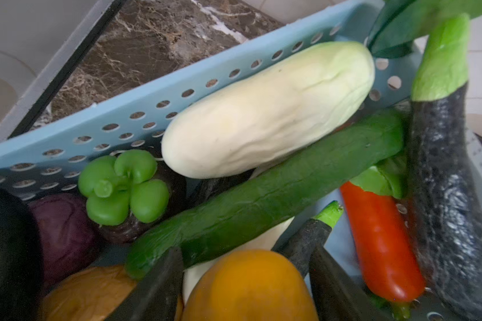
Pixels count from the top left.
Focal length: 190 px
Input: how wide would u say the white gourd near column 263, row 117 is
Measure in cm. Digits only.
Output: 4.4
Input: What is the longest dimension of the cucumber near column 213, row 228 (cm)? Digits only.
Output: 17.0
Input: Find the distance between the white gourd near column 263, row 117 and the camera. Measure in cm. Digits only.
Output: 10.0
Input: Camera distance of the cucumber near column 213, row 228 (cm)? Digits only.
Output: 9.7
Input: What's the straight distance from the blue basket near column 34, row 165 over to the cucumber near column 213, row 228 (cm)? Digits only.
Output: 9.8
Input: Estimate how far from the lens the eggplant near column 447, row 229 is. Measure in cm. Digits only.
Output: 10.4
